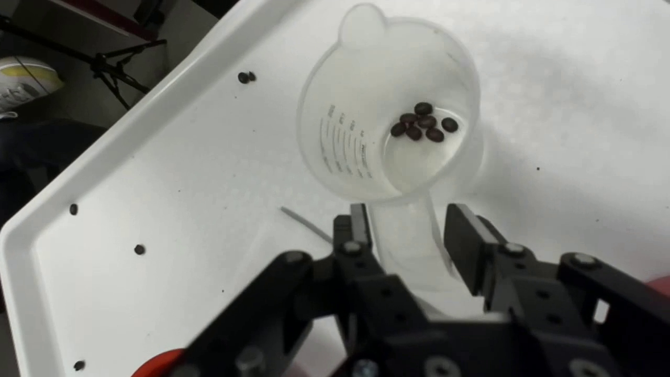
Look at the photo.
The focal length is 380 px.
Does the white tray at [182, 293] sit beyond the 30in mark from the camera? No.
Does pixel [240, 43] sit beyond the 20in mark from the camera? No.
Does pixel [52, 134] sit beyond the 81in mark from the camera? No.
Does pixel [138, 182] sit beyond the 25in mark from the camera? No.
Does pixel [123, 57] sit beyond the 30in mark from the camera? Yes.
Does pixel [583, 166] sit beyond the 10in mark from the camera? No.
